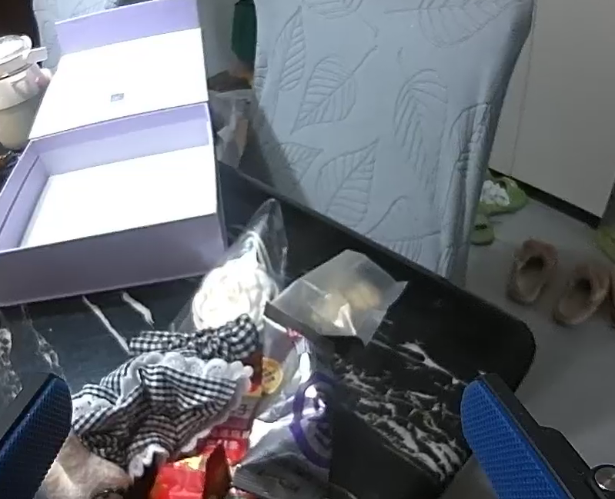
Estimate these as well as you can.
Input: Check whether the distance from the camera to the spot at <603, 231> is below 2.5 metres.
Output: yes
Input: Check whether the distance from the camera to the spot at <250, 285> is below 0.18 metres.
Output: no
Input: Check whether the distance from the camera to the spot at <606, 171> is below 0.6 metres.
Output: no
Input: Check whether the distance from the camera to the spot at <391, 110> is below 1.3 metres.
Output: yes
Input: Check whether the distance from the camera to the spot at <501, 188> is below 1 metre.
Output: no
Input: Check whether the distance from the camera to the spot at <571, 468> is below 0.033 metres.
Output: no
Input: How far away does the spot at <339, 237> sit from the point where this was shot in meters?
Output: 0.417 metres
